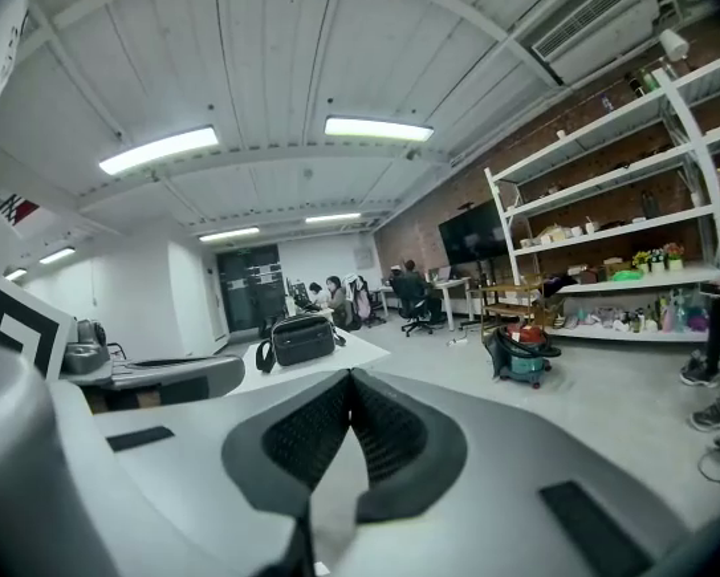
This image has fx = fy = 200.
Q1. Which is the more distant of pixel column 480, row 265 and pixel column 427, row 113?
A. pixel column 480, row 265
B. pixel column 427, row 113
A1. A

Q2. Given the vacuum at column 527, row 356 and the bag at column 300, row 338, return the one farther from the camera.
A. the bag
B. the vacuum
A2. B

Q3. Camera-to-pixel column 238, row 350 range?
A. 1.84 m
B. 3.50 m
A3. B

